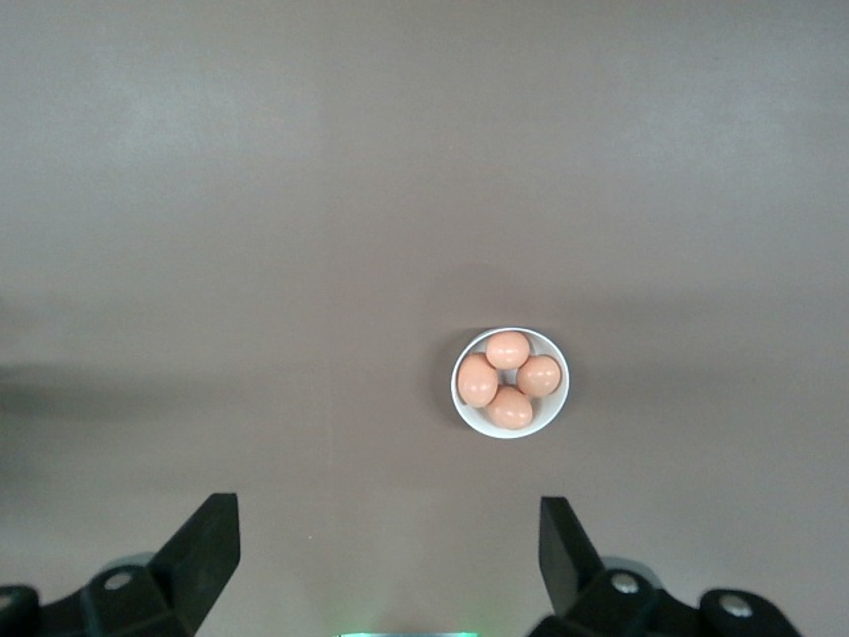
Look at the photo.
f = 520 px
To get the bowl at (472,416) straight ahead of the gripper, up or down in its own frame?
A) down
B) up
A
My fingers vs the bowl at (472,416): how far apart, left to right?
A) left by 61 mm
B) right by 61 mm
B
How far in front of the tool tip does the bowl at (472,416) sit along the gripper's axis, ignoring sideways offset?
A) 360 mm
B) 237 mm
A
